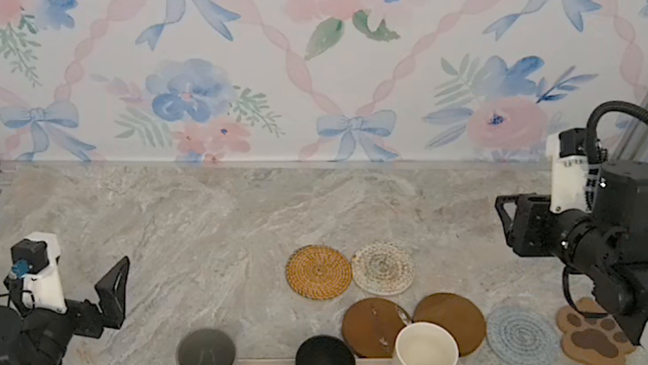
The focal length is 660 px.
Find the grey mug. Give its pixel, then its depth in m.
(207, 357), 0.878 m
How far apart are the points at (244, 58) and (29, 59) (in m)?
0.353
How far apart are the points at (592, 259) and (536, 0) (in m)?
0.523
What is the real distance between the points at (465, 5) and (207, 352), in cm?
65.4
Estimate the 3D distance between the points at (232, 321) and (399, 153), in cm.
47.6
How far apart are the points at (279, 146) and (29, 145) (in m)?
0.463
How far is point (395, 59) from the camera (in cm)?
109.6
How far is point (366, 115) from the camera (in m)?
1.182
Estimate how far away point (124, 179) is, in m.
1.209
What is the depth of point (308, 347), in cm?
89.0
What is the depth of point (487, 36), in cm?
106.4
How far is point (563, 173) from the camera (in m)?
0.733
